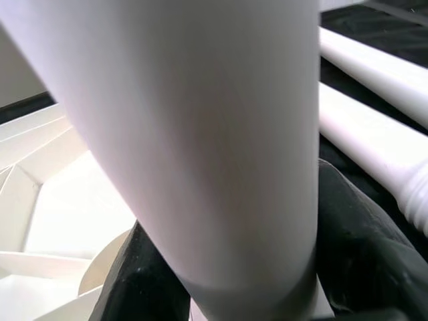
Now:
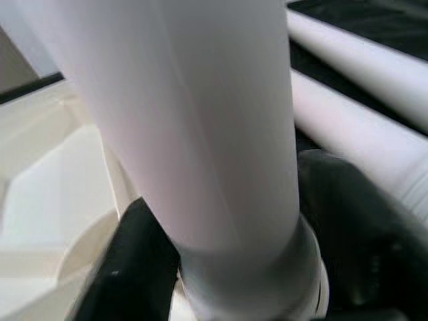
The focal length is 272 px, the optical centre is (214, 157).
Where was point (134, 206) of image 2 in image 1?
on the gripper
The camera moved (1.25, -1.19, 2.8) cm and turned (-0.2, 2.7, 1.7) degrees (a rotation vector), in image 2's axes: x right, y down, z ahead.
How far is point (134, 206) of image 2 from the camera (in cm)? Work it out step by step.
Match in image 1: it moves with the camera, so can't triangulate
Depth: about 7.2 cm
